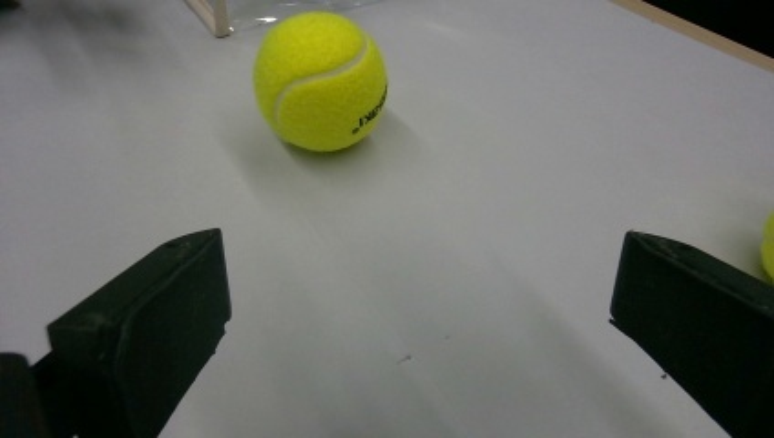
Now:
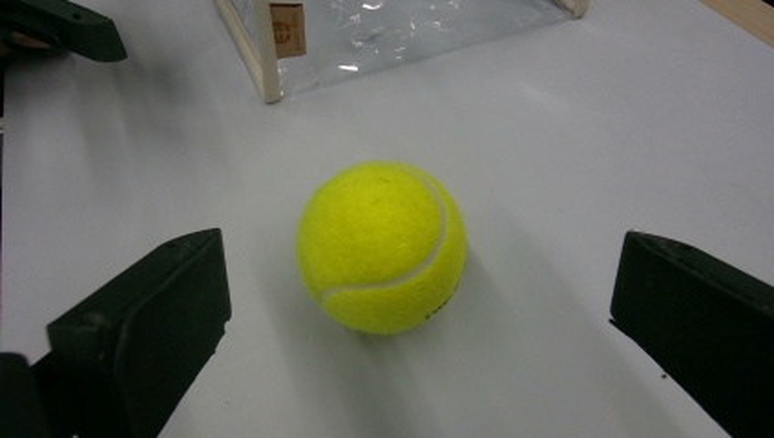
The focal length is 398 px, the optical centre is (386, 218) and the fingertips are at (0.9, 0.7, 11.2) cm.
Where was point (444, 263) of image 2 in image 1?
[368, 68]
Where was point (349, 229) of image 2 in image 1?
[294, 37]
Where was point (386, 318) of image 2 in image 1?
[327, 109]
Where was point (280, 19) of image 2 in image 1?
out of view
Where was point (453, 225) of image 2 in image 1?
[372, 46]
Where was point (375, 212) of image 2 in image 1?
[312, 26]
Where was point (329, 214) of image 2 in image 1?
[278, 34]
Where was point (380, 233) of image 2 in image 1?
[317, 37]
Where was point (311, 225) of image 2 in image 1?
[265, 48]
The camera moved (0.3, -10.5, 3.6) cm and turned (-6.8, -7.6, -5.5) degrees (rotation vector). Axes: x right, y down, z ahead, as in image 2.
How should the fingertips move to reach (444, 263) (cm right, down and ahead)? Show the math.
Match in image 1: (368, 68)
Lens distortion: small
With the camera's turn undone = (368, 68) rotated by (6.8, 7.6, 5.5) degrees = (439, 12)
Parallax in y = 12 - 263 = -251 px
Pixels from centre = 12 - 218 = -206 px
Depth = (focal length * move down - pixels from centre * move ahead) / parallax = (398 * (-10.5) - (-206) * 3.6) / (-251) = (-4179 - (-741.6)) / (-251) = -3437.4 / (-251) = 13.7 cm
Right of the camera = (x - centre x) * depth / focal length = (444 - 386) * 13.7 / 398 = 2.0 cm
Down from the camera = (y - centre y) * depth / focal length = (263 - 218) * 13.7 / 398 = 1.5 cm
Offset = (right, down, depth) - fingertips = (2.0, 1.5, 13.7) - (0.9, 0.7, 11.2) = (1.1, 0.8, 2.5) cm
Would closing now pinch that exact spot? no
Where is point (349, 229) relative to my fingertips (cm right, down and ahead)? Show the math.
Match in image 1: (294, 37)
Lens distortion: small
With the camera's turn undone = (294, 37) rotated by (6.8, 7.6, 5.5) degrees = (365, -25)
Parallax in y = -25 - 229 = -254 px
Pixels from centre = -25 - 218 = -243 px
Depth = (focal length * move down - pixels from centre * move ahead) / parallax = (398 * (-10.5) - (-243) * 3.6) / (-254) = (-4179 - (-874.8)) / (-254) = -3304.2 / (-254) = 13.0 cm
Right of the camera = (x - centre x) * depth / focal length = (349 - 386) * 13.0 / 398 = -1.2 cm
Down from the camera = (y - centre y) * depth / focal length = (229 - 218) * 13.0 / 398 = 0.4 cm
Offset = (right, down, depth) - fingertips = (-1.2, 0.4, 13.0) - (0.9, 0.7, 11.2) = (-2.1, -0.3, 1.8) cm
Would closing now pinch that exact spot? no
